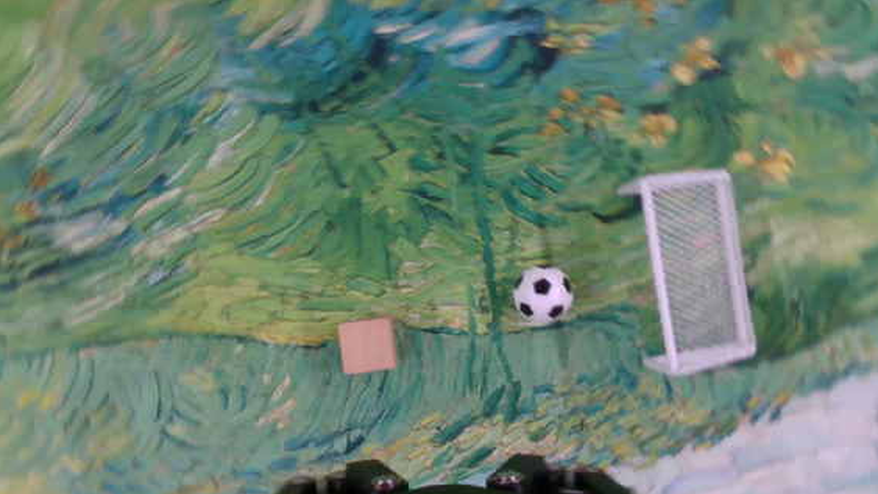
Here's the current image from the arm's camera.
Would a 4.9 centimetres slot accommodate the black-and-white mini ball at x=545, y=295 widthwise?

Yes.

How far away does the black-and-white mini ball at x=545, y=295 sit from the point where this was shot? Round it.

41 centimetres.

